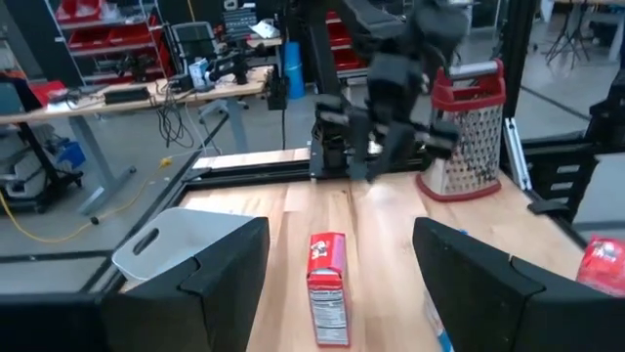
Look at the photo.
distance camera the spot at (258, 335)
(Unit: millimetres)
411 millimetres.
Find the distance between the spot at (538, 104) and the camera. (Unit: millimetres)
3142 millimetres.
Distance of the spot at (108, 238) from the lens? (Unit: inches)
82.2 inches.
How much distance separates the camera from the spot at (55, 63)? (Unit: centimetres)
405.0 centimetres.
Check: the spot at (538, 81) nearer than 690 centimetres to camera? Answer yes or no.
Yes.
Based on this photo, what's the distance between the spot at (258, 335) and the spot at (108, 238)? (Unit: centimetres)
212.9 centimetres.
